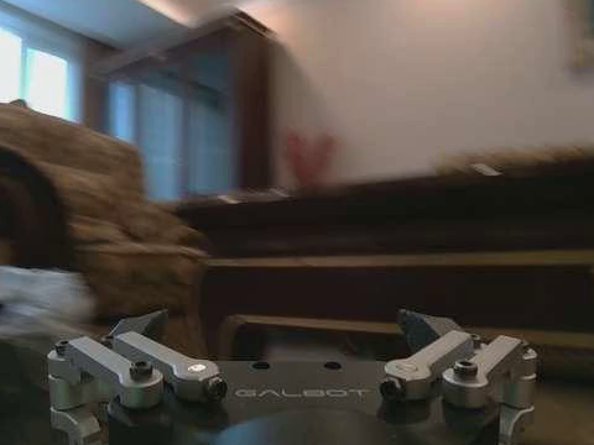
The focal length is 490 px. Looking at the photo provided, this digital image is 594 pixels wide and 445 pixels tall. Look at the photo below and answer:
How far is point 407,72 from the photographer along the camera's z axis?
295.5 centimetres

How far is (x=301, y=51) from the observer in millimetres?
3371

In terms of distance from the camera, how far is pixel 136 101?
3.66 meters

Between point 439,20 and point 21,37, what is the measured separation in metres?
3.03

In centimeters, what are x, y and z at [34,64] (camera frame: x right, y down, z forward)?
(-207.0, -124.4, 362.5)

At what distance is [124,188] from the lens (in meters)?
1.96

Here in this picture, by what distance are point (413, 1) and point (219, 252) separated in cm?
269.5

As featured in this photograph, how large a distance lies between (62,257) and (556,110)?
2.44 m

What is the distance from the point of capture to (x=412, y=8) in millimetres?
2970

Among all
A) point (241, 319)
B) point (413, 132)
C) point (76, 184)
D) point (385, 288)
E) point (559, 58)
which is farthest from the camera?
point (413, 132)

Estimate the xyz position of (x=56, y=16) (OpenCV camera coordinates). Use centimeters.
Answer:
(-187.2, -160.6, 358.2)

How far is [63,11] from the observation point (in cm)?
351.5

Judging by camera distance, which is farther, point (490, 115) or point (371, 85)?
point (371, 85)

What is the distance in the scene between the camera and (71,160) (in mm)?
1772

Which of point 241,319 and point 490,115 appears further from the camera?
point 490,115

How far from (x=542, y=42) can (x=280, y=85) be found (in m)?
1.64

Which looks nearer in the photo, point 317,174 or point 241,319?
point 241,319

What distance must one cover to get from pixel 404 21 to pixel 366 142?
0.78 metres

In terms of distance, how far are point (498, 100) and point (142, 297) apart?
224.3 cm

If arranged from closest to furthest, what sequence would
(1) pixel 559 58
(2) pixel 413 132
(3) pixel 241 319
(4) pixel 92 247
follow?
(3) pixel 241 319 → (4) pixel 92 247 → (1) pixel 559 58 → (2) pixel 413 132

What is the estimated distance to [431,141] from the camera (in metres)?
2.85

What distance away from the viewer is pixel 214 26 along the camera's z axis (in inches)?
125.53

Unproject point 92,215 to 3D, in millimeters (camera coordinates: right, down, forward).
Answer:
(-720, -23, 1655)
